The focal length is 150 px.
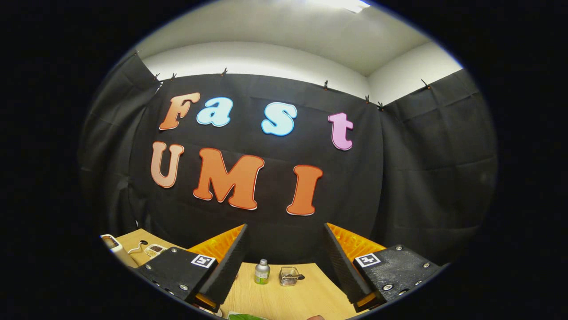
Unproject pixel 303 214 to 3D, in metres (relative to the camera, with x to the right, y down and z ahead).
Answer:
(0.078, 0.288, 0.722)

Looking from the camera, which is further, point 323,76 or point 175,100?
point 323,76

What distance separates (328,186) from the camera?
767 millimetres

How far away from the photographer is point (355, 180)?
2.615ft

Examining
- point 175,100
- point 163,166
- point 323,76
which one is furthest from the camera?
point 323,76

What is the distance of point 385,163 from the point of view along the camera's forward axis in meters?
0.828

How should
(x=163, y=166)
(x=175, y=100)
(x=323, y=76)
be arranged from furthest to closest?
(x=323, y=76), (x=175, y=100), (x=163, y=166)

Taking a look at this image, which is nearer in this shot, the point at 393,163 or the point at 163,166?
the point at 163,166

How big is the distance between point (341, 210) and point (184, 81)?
1.612 metres

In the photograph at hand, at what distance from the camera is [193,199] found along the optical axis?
25.68 inches

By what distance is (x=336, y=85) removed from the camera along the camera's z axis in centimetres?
142.5

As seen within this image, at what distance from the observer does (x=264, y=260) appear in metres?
0.438

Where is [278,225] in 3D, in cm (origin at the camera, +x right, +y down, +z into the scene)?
(-5.4, 35.3, 69.3)

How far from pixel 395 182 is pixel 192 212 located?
1202 mm

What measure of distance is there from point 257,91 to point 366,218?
1156 mm

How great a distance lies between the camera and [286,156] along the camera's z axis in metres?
0.759

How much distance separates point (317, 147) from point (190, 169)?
725 millimetres

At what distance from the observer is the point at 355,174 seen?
807 mm

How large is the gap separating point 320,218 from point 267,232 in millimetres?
298

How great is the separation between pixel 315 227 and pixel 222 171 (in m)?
0.600

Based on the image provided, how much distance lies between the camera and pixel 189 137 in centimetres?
70.0

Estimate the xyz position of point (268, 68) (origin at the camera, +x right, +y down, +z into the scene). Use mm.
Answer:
(-223, -1263, 1280)
